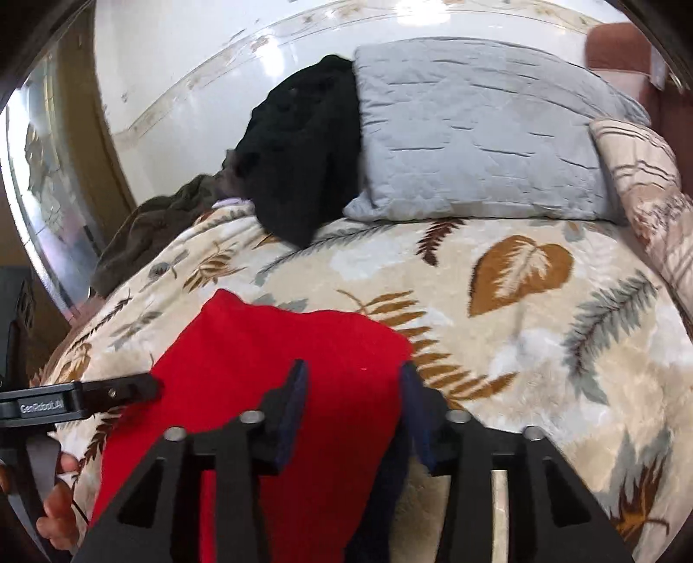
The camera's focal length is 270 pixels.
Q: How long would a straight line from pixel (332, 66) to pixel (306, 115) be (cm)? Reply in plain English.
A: The segment joining pixel (332, 66) and pixel (306, 115) has a length of 21.2 cm.
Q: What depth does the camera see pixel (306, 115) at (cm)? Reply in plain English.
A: Measured from the camera, pixel (306, 115) is 46.9 cm away.
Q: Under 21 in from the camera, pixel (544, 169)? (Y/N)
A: Y
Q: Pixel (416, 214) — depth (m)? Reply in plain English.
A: Pixel (416, 214) lies at roughly 0.371 m from the camera.
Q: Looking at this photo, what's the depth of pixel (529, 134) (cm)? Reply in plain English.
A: In this image, the depth of pixel (529, 134) is roughly 28.3 cm.
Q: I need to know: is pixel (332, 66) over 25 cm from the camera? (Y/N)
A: Y
